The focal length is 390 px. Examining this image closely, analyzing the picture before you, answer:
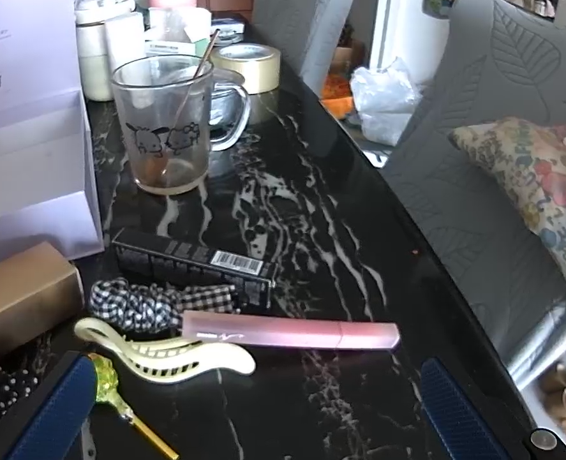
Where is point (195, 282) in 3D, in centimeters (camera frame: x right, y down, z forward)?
(-5.9, 3.6, 26.0)

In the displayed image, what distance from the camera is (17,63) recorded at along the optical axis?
36.9 centimetres

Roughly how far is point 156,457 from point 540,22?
621 mm

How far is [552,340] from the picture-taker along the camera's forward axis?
0.327m

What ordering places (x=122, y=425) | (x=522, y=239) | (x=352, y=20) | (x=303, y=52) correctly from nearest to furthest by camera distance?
(x=122, y=425)
(x=522, y=239)
(x=303, y=52)
(x=352, y=20)

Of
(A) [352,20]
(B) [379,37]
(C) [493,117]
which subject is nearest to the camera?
(C) [493,117]

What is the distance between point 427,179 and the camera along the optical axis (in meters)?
0.524

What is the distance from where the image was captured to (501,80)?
42.7 cm

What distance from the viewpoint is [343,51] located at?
212.9cm

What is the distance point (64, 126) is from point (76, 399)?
1.355ft

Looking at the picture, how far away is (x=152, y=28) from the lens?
1.695 ft

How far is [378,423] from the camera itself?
20.1 cm

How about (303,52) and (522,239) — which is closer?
(522,239)

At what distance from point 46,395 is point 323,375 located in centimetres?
17.4

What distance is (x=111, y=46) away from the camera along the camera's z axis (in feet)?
1.329

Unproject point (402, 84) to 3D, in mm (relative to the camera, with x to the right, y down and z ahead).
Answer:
(655, -785, 1959)

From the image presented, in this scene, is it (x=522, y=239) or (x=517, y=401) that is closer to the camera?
(x=517, y=401)

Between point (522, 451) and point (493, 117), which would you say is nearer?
point (522, 451)

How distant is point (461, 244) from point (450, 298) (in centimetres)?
20.3

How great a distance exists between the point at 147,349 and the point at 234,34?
0.732m

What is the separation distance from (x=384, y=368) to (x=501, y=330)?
0.757ft

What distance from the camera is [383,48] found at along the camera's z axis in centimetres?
188.3

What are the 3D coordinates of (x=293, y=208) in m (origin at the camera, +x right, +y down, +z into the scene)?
(0.009, -0.019, 0.340)
